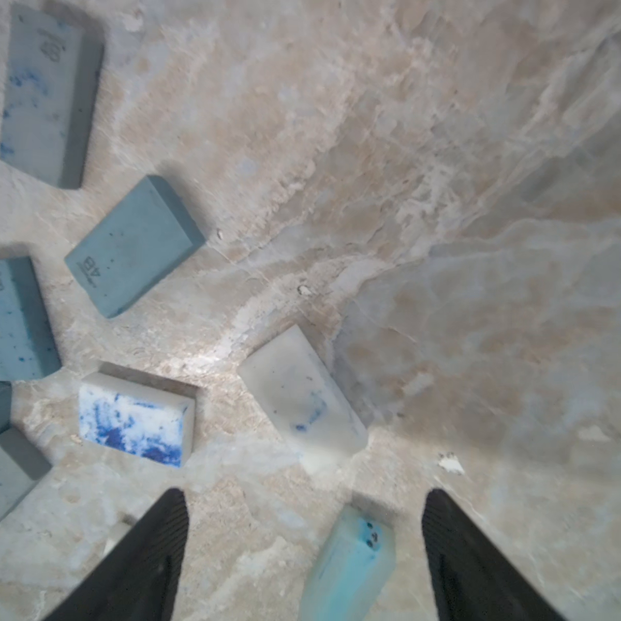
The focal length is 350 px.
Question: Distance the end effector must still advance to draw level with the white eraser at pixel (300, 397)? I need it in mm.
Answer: Around 28 millimeters.

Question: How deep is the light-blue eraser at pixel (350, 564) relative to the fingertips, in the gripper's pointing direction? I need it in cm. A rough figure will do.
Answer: Around 1 centimeter.

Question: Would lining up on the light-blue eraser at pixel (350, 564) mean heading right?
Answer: Yes.

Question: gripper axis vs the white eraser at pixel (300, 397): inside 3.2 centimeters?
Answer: Yes.

